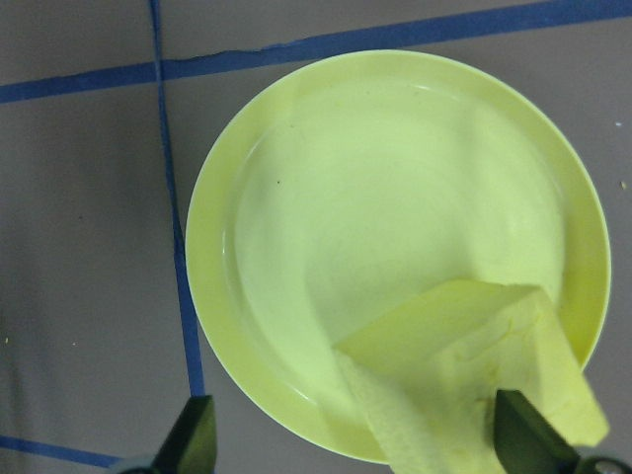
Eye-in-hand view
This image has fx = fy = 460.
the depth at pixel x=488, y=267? 205 millimeters
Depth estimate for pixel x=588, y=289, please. 190 millimeters
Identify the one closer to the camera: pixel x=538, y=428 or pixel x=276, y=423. Pixel x=538, y=428
